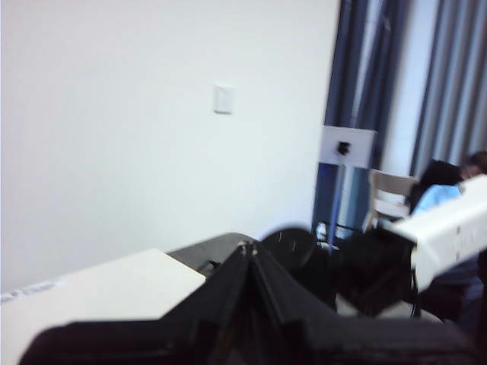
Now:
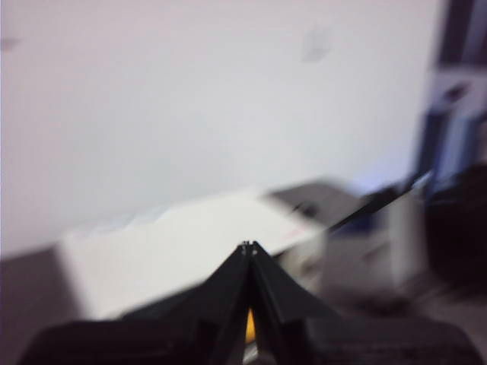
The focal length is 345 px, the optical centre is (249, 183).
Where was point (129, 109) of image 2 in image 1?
[15, 169]
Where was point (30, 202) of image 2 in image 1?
out of view
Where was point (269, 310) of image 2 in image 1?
on the gripper
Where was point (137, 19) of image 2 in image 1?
[28, 80]
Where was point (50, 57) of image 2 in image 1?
out of view
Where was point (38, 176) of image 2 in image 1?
out of view
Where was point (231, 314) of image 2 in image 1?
on the gripper
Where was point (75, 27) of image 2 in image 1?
out of view
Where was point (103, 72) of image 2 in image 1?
out of view
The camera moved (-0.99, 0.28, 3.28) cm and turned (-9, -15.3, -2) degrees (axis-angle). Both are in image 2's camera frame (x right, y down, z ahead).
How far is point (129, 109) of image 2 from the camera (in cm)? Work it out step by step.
Same point in image 1: (15, 169)
Lens distortion: small
With the camera's turn undone = (15, 169) rotated by (9, 15.3, 2) degrees = (130, 113)
Shift in y = 113 - 109 = 4 px, too small to triangulate
Depth: about 78.6 cm
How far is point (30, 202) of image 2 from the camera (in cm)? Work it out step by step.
Same point in image 1: out of view, so can't triangulate
Depth: about 73.8 cm
